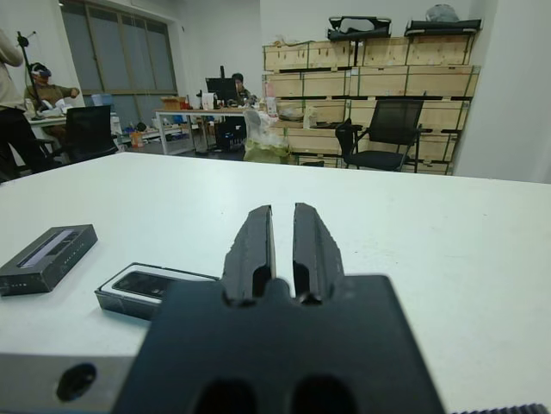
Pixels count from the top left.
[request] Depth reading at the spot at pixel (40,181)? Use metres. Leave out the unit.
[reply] 0.62
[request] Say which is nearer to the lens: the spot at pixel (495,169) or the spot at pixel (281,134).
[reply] spot at pixel (495,169)
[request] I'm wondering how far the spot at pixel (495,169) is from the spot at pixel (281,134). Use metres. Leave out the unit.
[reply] 1.90
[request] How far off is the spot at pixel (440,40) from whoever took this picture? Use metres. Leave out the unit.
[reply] 2.19
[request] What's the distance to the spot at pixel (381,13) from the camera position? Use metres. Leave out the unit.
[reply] 2.53
